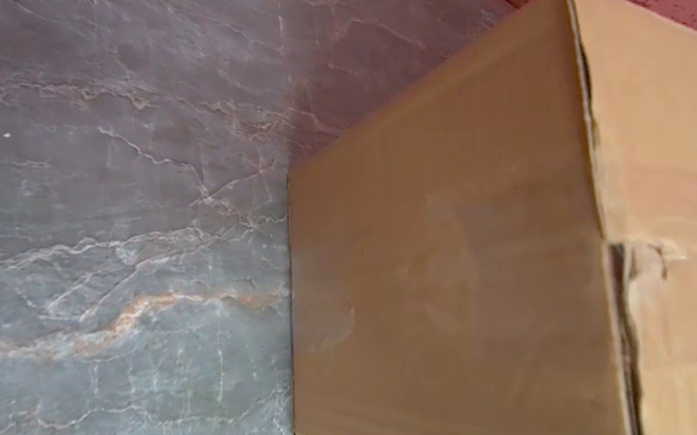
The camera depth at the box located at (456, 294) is 0.156 meters.
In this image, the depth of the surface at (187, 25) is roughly 0.254 meters.
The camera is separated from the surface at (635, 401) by 0.115 meters.
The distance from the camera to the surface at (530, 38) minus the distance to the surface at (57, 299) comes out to -0.053 meters.
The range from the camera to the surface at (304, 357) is 0.234 meters.
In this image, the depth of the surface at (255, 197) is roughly 0.256 meters.
